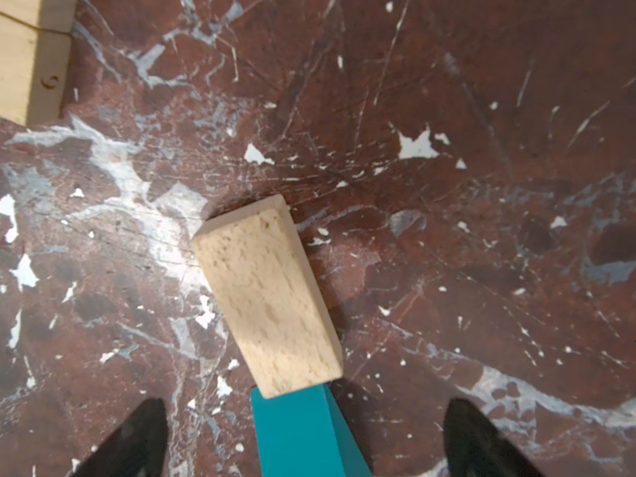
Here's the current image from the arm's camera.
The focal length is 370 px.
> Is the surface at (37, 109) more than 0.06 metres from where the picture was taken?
yes
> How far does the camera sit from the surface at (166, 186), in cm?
11.7
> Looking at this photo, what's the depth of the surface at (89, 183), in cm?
11.7
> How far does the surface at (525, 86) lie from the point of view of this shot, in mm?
106
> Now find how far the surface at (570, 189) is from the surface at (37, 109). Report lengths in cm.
16.0
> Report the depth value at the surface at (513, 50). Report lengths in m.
0.102
